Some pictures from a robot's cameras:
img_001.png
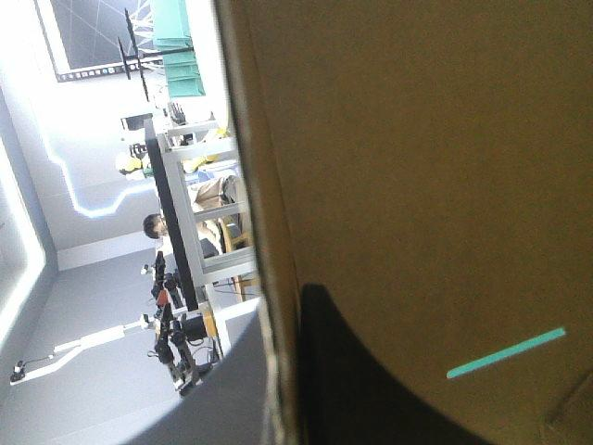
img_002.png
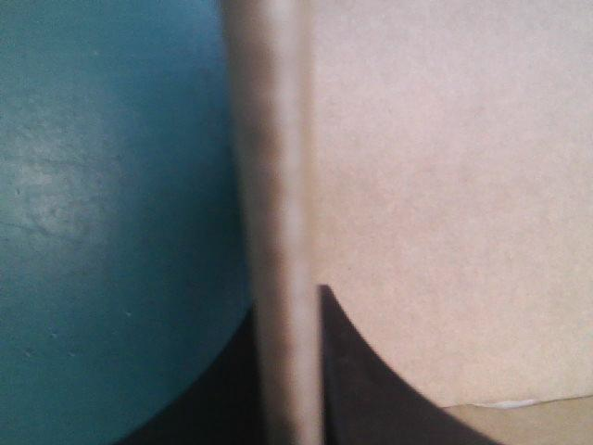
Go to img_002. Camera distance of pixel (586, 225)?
roughly 18 cm

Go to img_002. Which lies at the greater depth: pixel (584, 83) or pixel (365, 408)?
pixel (584, 83)

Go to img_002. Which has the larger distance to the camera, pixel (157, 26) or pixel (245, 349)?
pixel (157, 26)

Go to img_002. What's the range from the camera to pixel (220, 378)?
roughly 8 cm

